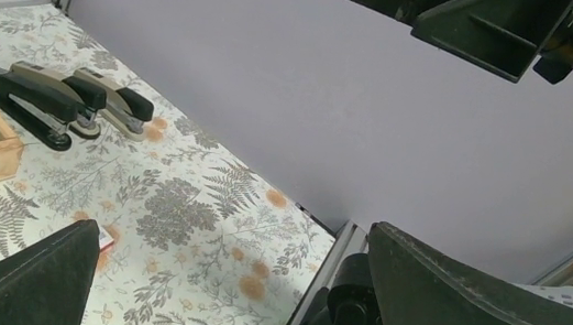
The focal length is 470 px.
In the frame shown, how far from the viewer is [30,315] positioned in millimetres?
95

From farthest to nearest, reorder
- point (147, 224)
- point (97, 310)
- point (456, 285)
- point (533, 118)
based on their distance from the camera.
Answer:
point (533, 118) → point (147, 224) → point (97, 310) → point (456, 285)

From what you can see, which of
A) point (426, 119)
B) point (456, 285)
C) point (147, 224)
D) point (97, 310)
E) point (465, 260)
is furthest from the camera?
point (465, 260)

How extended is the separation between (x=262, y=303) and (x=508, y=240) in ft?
1.45

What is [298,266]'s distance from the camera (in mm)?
724

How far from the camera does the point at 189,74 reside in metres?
0.90

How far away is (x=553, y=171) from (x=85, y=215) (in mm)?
676

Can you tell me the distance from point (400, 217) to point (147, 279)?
470 mm

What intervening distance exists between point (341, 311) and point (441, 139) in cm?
37.7

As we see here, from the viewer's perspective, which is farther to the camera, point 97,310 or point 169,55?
point 169,55

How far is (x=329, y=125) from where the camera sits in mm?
844

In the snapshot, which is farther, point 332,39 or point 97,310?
point 332,39

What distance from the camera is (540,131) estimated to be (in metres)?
0.73

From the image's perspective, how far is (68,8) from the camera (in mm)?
936

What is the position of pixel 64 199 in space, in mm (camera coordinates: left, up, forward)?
(276, -46, 561)

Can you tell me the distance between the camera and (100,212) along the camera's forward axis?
0.58 m

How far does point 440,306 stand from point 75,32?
907 millimetres

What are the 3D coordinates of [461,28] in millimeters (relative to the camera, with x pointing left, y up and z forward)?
(-104, 81, 296)

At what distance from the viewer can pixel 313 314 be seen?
2.101ft

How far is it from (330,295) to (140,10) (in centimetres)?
64.9

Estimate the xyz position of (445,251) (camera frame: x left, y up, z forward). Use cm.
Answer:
(-27.8, -15.7, 86.0)

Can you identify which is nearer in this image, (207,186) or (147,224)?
(147,224)

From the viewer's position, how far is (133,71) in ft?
3.06
